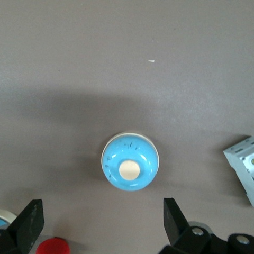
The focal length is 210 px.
[request] pointing line of jaws within 0.05 m of the bell seen at x=129, y=169
Reply YES or NO.
[reply] YES
[request] How far does the bell seen at x=129, y=169 lie from the point of view of this shot? Use a full sentence.
[reply] The z-distance from the camera to the bell seen at x=129, y=169 is 0.196 m.
